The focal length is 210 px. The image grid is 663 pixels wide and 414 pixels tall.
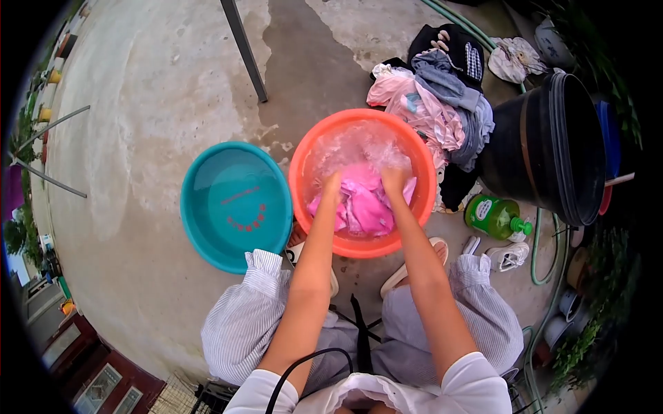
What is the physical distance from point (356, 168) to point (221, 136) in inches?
18.31

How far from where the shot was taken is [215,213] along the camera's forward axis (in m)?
0.60

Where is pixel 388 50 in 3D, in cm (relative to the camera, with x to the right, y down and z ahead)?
(20.1, -51.1, 54.5)

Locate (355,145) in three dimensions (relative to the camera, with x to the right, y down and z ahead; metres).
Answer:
(0.070, -0.145, 0.504)

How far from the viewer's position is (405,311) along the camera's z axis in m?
0.38

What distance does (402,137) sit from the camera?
492 mm

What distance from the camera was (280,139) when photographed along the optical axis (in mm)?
618

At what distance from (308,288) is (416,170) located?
0.40m

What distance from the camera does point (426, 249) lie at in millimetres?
344

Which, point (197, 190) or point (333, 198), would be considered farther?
point (197, 190)

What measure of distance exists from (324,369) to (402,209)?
14.19 inches

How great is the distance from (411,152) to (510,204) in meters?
0.33

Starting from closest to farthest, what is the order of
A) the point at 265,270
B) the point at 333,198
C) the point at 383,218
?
the point at 265,270
the point at 333,198
the point at 383,218

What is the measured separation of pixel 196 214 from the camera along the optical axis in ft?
1.87

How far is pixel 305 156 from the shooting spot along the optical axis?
1.696 ft

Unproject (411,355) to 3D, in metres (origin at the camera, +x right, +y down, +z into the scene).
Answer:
(0.159, 0.284, 0.303)

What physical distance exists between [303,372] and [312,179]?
0.42 meters

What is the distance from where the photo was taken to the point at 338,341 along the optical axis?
427mm

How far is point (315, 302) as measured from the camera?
30.1 cm

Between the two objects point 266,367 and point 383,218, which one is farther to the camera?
point 383,218

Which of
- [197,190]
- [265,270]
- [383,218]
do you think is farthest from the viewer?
[197,190]

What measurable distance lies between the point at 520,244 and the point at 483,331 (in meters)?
0.60

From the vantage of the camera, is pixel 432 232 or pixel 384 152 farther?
pixel 432 232
